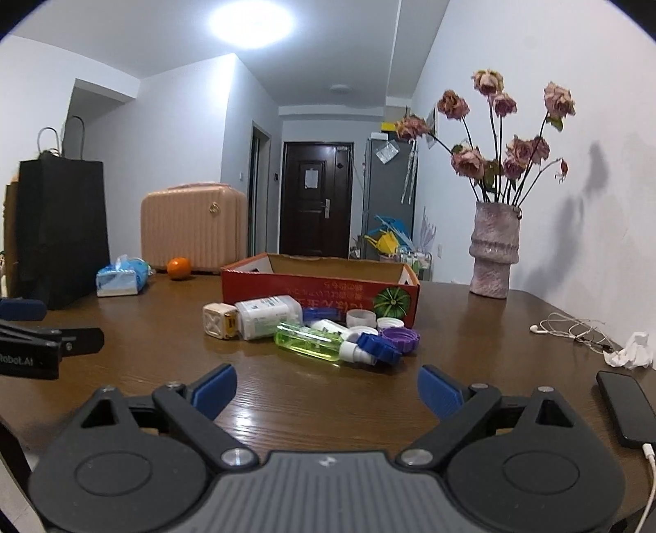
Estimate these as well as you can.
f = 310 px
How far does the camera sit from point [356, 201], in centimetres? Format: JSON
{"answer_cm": 481.3}

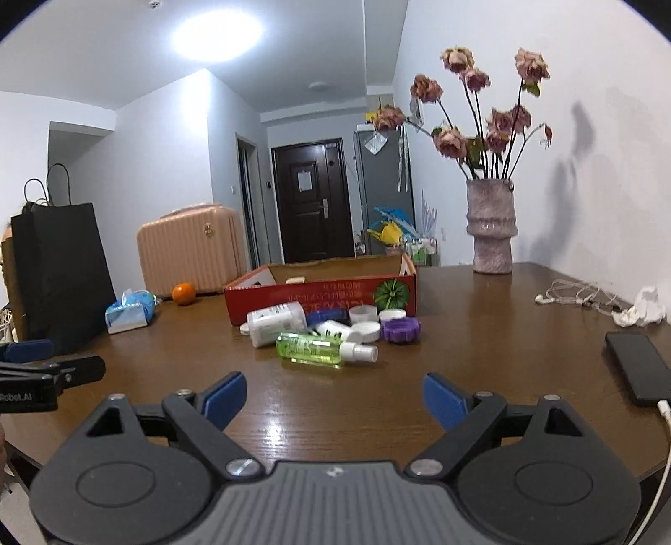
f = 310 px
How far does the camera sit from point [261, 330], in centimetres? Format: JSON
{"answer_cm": 43.1}

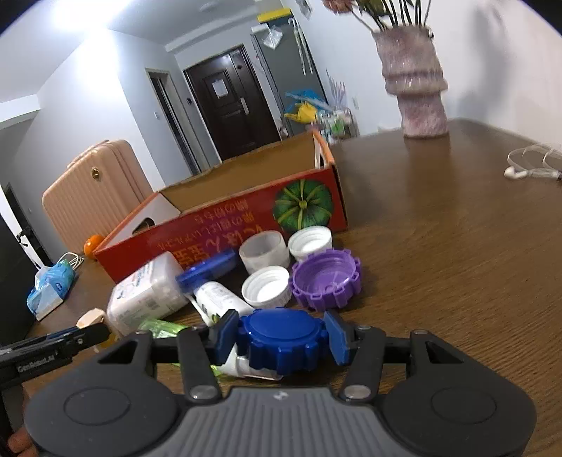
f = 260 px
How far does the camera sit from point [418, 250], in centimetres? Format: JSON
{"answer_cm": 20.2}

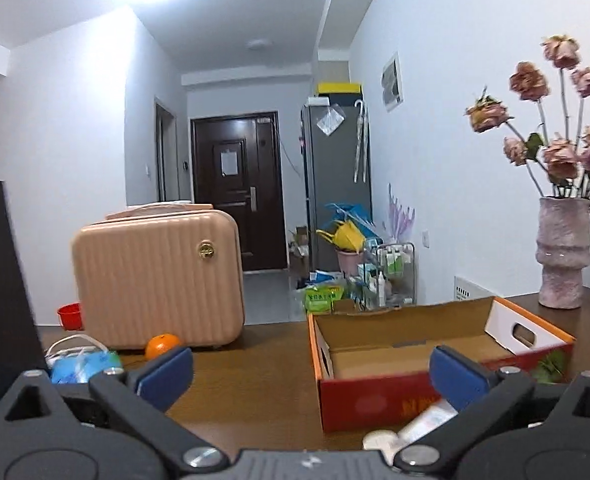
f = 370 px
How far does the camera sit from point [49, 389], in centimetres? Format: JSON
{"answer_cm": 7.3}

